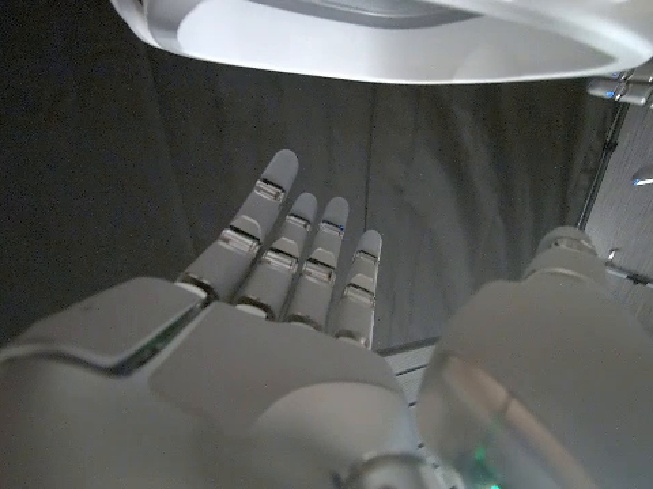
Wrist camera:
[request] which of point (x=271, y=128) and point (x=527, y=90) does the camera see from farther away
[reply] point (x=527, y=90)
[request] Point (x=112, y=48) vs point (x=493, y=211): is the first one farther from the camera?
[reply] no
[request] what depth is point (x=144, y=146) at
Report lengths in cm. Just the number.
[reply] 52.3
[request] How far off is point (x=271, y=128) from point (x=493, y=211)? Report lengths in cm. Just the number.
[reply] 60.1
